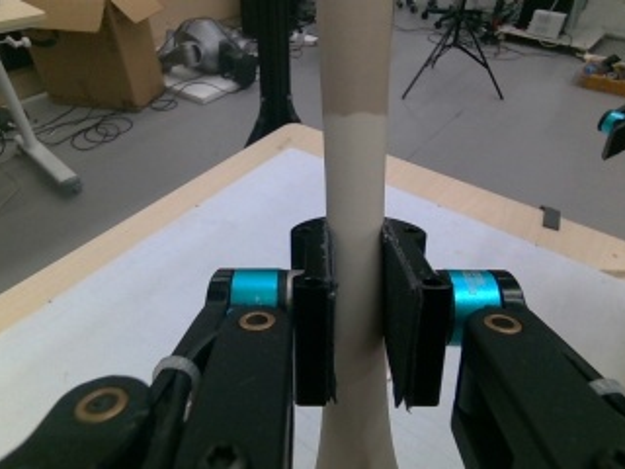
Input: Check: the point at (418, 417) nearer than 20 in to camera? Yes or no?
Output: Yes
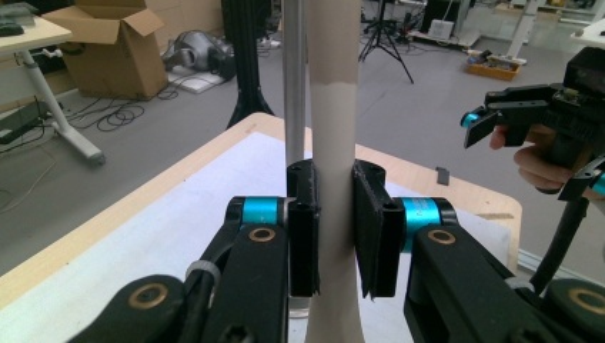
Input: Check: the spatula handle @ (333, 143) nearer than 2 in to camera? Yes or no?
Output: No
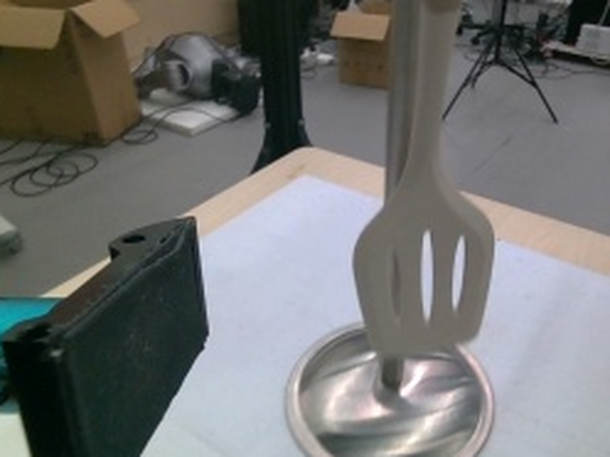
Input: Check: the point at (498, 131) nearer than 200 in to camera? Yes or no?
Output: Yes
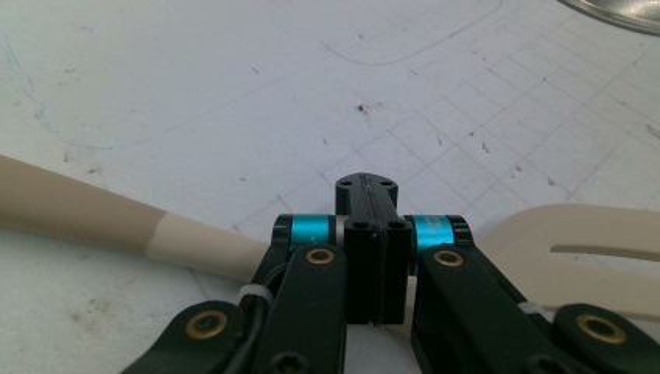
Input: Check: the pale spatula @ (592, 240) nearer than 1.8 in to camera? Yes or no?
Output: No
